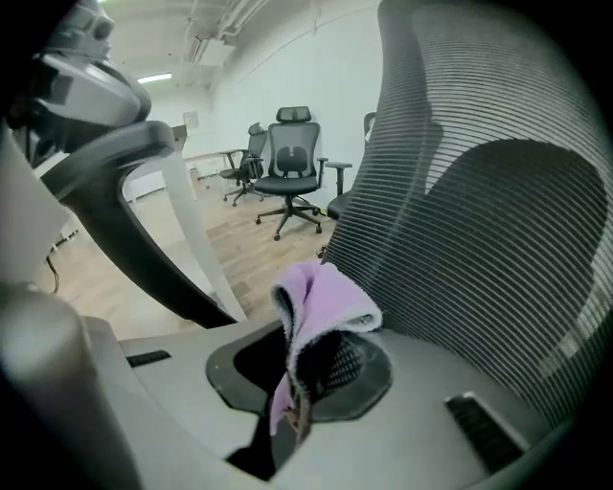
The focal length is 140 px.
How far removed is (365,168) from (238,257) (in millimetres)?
1063

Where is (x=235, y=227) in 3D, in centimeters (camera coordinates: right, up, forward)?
(-72.1, 15.5, 138.1)

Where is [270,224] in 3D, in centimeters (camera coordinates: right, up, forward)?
(-36.3, 18.5, 144.4)

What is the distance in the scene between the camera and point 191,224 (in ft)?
0.954

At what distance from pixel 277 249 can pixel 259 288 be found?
377mm

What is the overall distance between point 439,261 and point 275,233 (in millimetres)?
1176

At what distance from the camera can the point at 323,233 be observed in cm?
131.9

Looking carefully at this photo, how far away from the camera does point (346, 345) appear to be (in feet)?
0.236

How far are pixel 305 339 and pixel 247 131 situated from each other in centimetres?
285.0

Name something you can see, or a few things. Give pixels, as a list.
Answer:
- mesh backrest (479, 219)
- cloth (322, 306)

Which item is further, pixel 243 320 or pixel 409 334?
pixel 243 320

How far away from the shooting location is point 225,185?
8.792ft

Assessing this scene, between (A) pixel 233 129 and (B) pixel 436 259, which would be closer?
(B) pixel 436 259

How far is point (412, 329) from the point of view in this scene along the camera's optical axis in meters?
0.099

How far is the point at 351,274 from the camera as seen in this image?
0.147 meters

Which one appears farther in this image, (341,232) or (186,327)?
(186,327)

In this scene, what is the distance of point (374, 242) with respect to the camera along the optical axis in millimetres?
124

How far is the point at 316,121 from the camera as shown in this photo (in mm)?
1161
